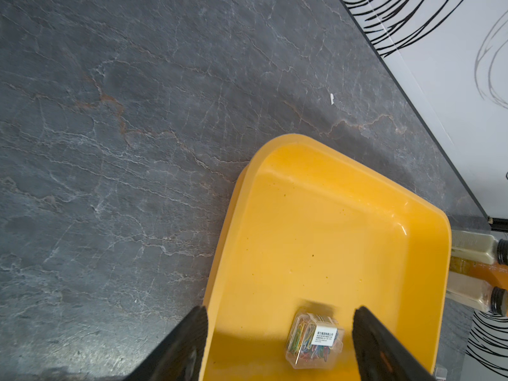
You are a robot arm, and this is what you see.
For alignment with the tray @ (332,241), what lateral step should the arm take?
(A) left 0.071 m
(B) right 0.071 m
B
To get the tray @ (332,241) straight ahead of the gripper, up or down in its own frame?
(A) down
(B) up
A
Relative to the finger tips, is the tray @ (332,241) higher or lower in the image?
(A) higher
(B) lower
A
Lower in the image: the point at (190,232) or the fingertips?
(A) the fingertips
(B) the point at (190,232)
A
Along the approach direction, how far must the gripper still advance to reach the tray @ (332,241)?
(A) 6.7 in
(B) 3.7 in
A
